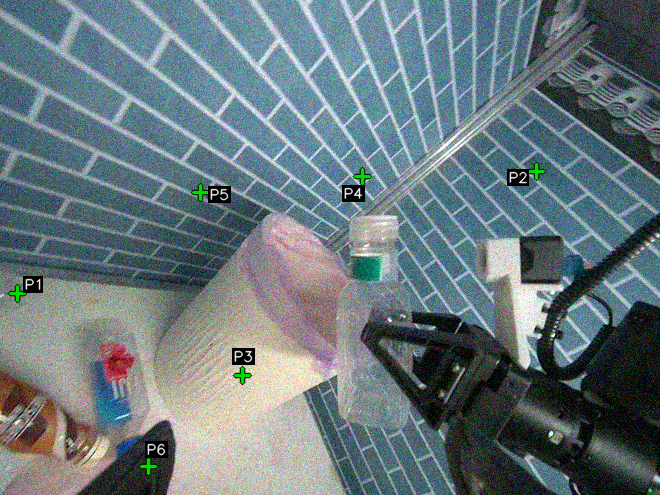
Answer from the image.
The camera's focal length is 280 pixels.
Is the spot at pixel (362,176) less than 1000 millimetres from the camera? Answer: Yes.
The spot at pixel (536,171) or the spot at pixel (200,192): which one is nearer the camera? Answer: The spot at pixel (200,192), it seems.
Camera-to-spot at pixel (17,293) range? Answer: 312 millimetres from the camera.
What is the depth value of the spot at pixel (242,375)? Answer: That's 369 millimetres.
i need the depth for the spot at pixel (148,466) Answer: It's about 70 millimetres away.
